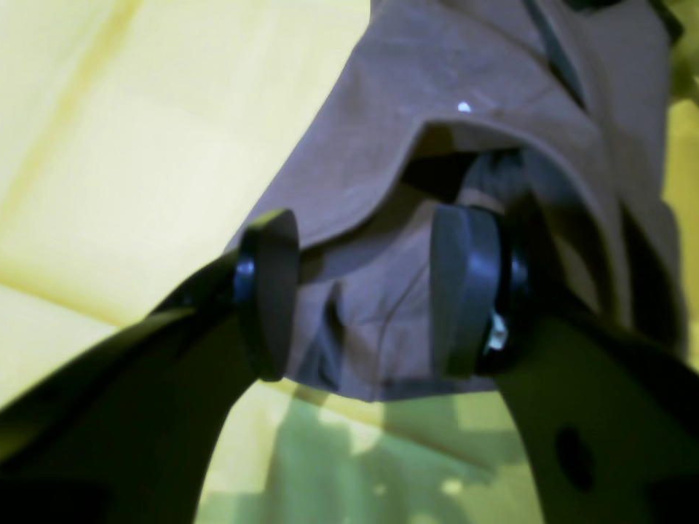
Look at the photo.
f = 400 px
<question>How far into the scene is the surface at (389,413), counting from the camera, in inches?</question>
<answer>7</answer>
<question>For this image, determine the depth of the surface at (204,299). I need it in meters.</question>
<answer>0.08</answer>
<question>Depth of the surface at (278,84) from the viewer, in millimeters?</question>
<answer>237</answer>
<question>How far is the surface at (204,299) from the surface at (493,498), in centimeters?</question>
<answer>15</answer>
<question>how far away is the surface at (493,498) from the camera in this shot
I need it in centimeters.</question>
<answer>16</answer>
